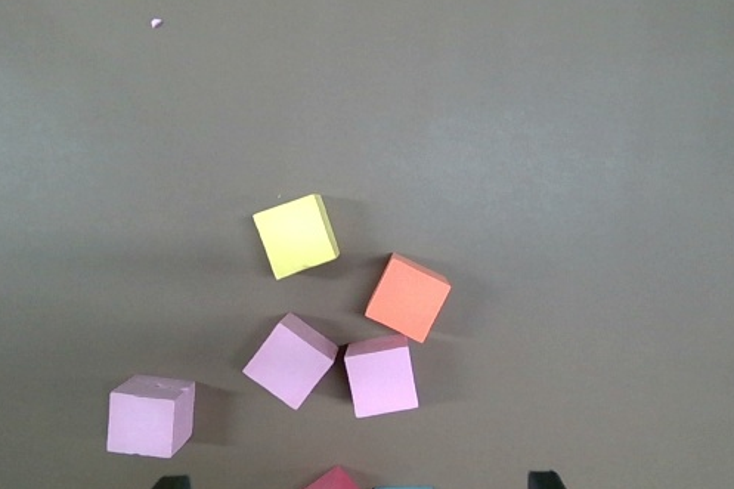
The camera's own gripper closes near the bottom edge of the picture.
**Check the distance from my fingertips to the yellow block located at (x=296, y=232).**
Around 37.4 cm to the yellow block located at (x=296, y=232).

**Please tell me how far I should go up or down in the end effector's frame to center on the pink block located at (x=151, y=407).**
The up/down move of the end effector in its own frame that lines it up with the pink block located at (x=151, y=407) is 10.8 cm down.

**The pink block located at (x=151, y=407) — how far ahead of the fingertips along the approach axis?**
36.0 cm ahead.

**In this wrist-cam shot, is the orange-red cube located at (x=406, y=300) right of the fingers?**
Yes.

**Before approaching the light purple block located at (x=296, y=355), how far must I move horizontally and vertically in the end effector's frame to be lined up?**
The sideways and vertical offset from the gripper's axis to the light purple block located at (x=296, y=355) is 8.1 cm to the left and 5.9 cm down.

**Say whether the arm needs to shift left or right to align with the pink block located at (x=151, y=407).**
Left.

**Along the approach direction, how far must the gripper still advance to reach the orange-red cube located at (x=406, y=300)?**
Roughly 35.9 cm.

